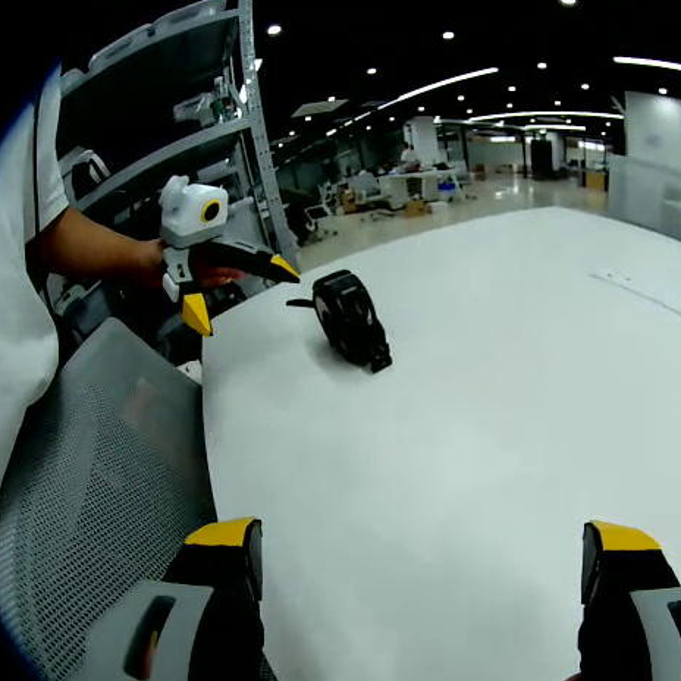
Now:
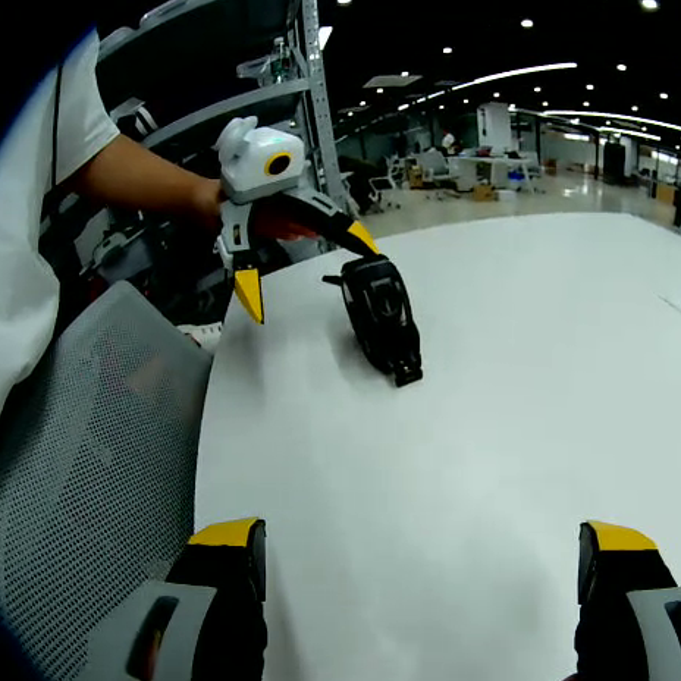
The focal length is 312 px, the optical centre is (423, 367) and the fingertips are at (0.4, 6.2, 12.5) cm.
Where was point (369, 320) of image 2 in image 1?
[342, 322]
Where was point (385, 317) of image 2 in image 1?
[356, 316]
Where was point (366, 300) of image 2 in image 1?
[339, 305]
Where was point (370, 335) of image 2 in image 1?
[343, 334]
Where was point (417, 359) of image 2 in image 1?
[385, 348]
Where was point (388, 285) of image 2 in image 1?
[355, 292]
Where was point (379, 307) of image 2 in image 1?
[350, 309]
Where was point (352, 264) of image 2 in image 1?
[322, 281]
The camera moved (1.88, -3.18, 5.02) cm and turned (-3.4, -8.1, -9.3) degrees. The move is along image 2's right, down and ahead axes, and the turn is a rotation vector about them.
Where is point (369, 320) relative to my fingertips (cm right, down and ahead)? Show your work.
Match in image 1: (342, 322)
Lens distortion: small
Without the rotation = (342, 322) rotated by (3.4, 8.1, 9.3) degrees = (397, 295)
Parallax in x = 397 - 369 = 28 px
Pixels from centre = 397 - 423 = -26 px
Depth = (focal length * move right - pixels from centre * move ahead) / parallax = (312 * 1.88 - (-26) * 5.02) / 28 = (586.56 - (-130.52)) / 28 = 717.08 / 28 = 25.6 cm
Right of the camera: about -4.6 cm
Down from the camera: about -4.0 cm
Offset = (right, down, depth) - fingertips = (-4.6, -4.0, 25.6) - (0.4, 6.2, 12.5) = (-5.0, -10.2, 13.1) cm
Between the fingers? no
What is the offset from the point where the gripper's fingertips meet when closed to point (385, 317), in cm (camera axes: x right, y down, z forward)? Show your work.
Match in image 1: (356, 316)
Lens distortion: small
Without the rotation = (356, 316) rotated by (3.4, 8.1, 9.3) degrees = (411, 291)
Parallax in x = 411 - 385 = 26 px
Pixels from centre = 411 - 423 = -12 px
Depth = (focal length * move right - pixels from centre * move ahead) / parallax = (312 * 1.88 - (-12) * 5.02) / 26 = (586.56 - (-60.24)) / 26 = 646.8 / 26 = 24.9 cm
Right of the camera = (x - centre x) * depth / focal length = (385 - 423) * 24.9 / 312 = -3.0 cm
Down from the camera = (y - centre y) * depth / focal length = (317 - 367) * 24.9 / 312 = -4.0 cm
Offset = (right, down, depth) - fingertips = (-3.0, -4.0, 24.9) - (0.4, 6.2, 12.5) = (-3.4, -10.2, 12.4) cm
Between the fingers? no
